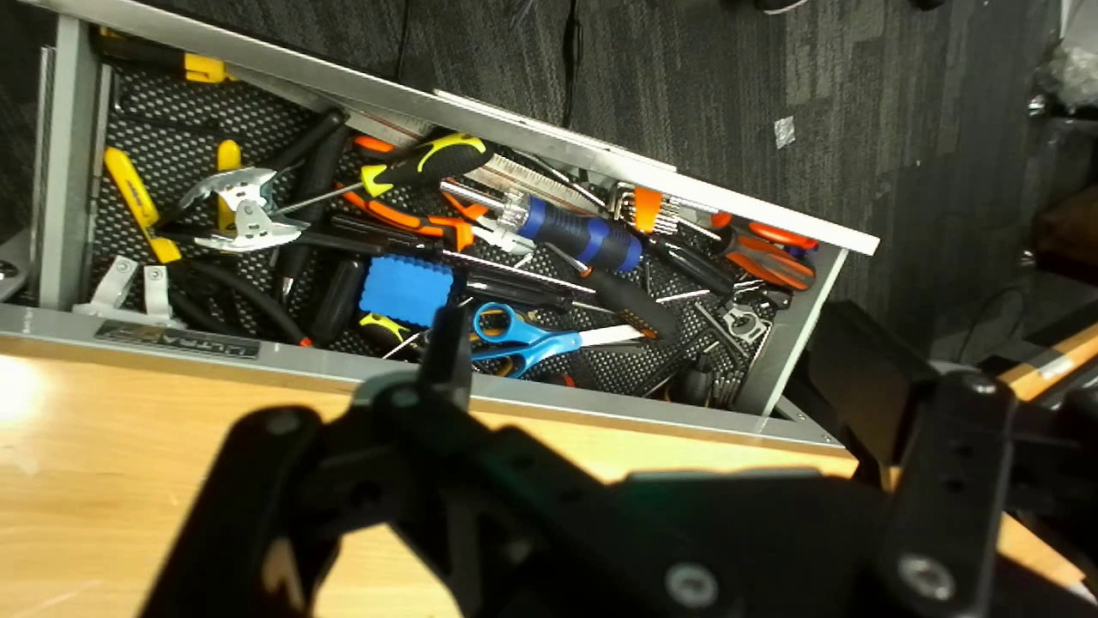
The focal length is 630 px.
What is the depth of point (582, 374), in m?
0.560
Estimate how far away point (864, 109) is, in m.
1.338
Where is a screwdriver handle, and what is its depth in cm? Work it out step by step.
Pixel: (451, 155)
Opposite edges: (363, 184), (486, 144)
Span in pixels = √((486 - 363)² + (184 - 144)²) = 129 px
True span ≈ 8.2 cm
Distance from the camera = focal length · true span / span in pixels = 630 · 8.2 / 129 = 40.0 cm
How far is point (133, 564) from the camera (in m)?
0.394
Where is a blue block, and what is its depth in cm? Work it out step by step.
Pixel: (406, 288)
Opposite edges: (366, 279), (447, 300)
Span in pixels = √((447 - 366)² + (300 - 279)²) = 84 px
True span ≈ 5.7 cm
Distance from the camera = focal length · true span / span in pixels = 630 · 5.7 / 84 = 42.8 cm
